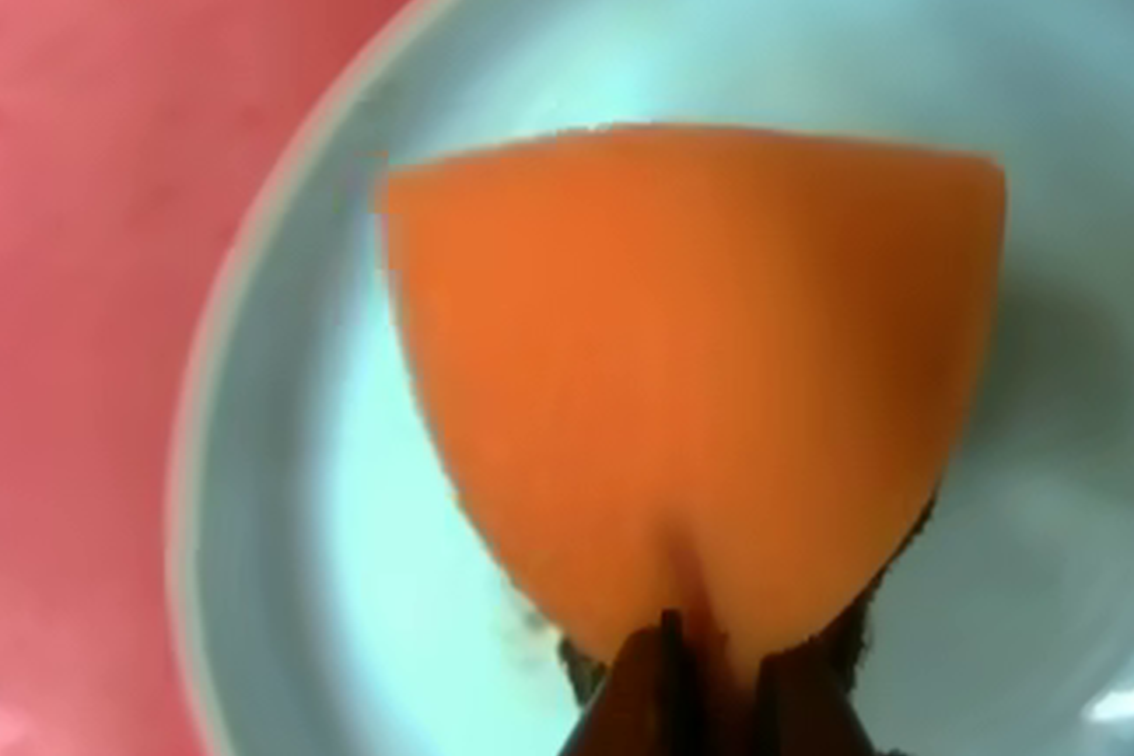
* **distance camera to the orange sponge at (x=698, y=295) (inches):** 3.7
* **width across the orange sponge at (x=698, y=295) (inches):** 2.0
